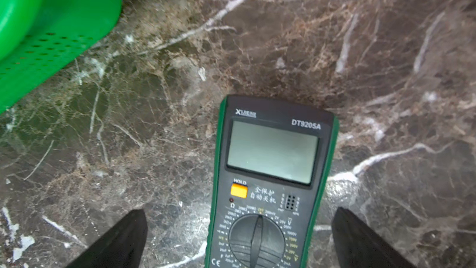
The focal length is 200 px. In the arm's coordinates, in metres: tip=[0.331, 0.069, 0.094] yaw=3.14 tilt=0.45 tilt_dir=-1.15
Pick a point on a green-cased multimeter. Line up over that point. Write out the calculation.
Green-cased multimeter: at (270, 173)
Where the gripper would land: (253, 176)
Offset right in the picture ≈ 0.012 m
Offset up in the picture ≈ 0.003 m
Picture right, in the arm's axes = (cos(yaw), sin(yaw)) = (cos(3.14), sin(3.14)) = (-1.000, 0.002)
Picture up, in the arm's axes = (-sin(yaw), cos(yaw)) = (-0.002, -1.000)
Move = offset right × picture right + offset up × picture up = 0.012 × (-1.000, 0.002) + 0.003 × (-0.002, -1.000) = (-0.012, -0.003) m
Target = tip + move = (0.331, 0.069) + (-0.012, -0.003) = (0.319, 0.066) m
Length of the move = √((-0.012)² + (-0.003)²) = 0.012 m
Lined up to begin with (within 0.02 m)? 0.012 < 0.02, so yes
